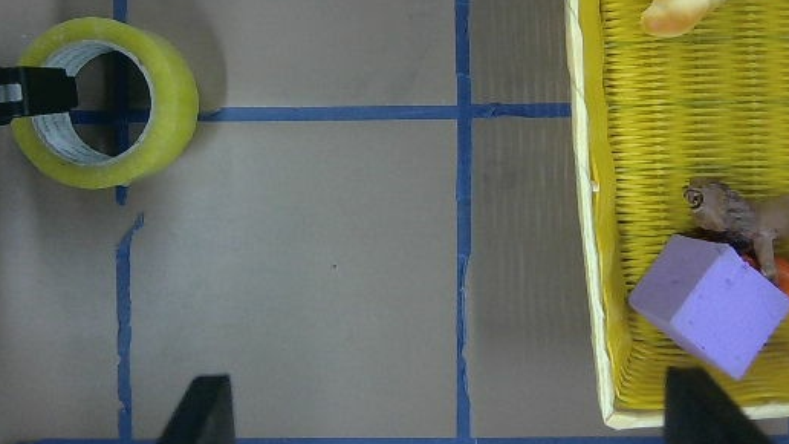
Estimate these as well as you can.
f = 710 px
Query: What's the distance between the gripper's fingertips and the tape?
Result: 38.0cm
